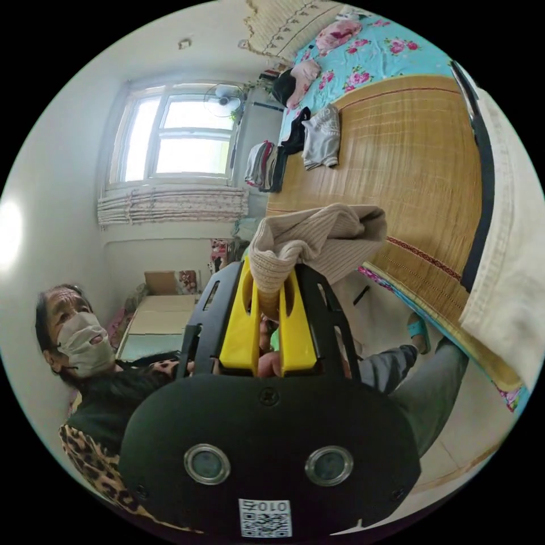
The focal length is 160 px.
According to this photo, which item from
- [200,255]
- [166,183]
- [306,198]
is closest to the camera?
[306,198]

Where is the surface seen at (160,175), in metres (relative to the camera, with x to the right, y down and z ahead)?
(-1.856, -1.698, 1.882)

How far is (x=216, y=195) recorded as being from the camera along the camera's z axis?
7.063 feet

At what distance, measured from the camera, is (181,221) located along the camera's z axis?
221.0cm

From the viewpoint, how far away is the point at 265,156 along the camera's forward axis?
1.184m

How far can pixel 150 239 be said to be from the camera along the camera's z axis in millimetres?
2181

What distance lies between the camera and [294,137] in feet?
3.289

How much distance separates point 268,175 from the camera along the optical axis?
51.06 inches

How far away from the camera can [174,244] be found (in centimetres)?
244.0

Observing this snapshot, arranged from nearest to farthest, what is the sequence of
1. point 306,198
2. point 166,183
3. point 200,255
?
point 306,198, point 166,183, point 200,255

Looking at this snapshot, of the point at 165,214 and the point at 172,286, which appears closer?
the point at 165,214

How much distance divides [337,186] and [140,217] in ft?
8.722

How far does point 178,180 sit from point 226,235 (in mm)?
1230

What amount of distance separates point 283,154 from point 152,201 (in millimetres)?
1999

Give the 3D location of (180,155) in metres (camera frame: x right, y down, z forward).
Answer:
(-1.543, -2.042, 1.904)

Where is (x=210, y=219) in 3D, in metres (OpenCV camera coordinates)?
(-1.013, -0.942, 2.335)

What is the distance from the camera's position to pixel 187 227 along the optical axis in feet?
7.649

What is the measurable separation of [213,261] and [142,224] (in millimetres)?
1378

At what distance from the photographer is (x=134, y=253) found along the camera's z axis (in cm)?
218.5

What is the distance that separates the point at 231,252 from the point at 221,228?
45.0 centimetres

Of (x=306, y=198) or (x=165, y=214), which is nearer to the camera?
(x=306, y=198)

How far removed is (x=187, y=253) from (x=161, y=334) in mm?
1462

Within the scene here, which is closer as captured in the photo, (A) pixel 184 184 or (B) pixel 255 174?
(B) pixel 255 174
